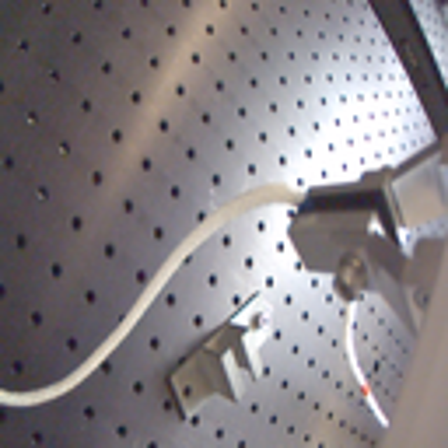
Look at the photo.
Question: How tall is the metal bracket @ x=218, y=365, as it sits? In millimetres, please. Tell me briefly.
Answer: As it sits, the metal bracket @ x=218, y=365 is 29 millimeters tall.

